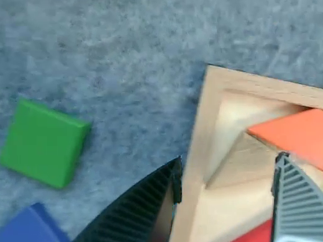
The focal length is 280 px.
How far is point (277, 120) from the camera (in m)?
0.134
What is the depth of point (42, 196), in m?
0.150
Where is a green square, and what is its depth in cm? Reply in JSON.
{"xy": [43, 151], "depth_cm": 13.8}
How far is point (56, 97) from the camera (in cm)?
14.6
